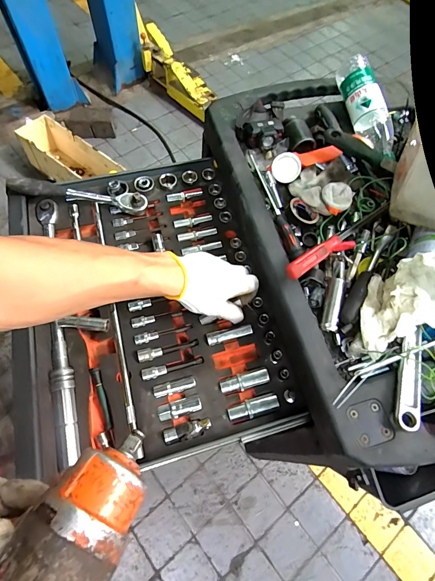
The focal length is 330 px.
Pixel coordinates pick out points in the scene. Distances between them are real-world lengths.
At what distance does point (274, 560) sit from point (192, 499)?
0.34 metres

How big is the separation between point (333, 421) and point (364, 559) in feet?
3.65

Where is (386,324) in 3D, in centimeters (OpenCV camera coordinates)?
(23.0, 4.7, 44.6)

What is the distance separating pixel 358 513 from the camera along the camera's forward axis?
118.2 centimetres

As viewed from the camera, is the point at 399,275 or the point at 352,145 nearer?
the point at 399,275

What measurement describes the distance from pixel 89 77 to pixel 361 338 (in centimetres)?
263.0

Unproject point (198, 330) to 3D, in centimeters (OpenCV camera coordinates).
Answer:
(-3.2, 6.8, 55.5)

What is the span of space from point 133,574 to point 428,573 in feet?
3.26

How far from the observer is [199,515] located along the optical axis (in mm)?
1155

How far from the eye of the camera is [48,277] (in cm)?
31.5

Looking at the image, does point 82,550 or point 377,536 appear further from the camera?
point 377,536

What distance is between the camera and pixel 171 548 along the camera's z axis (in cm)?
110.6

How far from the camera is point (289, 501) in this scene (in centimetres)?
118.7

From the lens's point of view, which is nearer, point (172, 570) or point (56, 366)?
point (56, 366)

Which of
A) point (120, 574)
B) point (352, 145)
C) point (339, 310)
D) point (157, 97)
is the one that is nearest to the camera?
point (339, 310)

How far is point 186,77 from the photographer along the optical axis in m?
2.02

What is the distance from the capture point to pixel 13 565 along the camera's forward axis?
21.3cm

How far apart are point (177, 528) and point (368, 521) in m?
0.68

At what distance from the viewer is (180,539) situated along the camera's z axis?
1.12 meters

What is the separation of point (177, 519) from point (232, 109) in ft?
4.16

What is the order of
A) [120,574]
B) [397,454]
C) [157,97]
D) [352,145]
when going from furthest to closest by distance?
[157,97]
[120,574]
[352,145]
[397,454]

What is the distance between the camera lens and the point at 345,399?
42.0 cm

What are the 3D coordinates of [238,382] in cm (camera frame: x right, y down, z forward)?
(3.3, 14.4, 51.8)
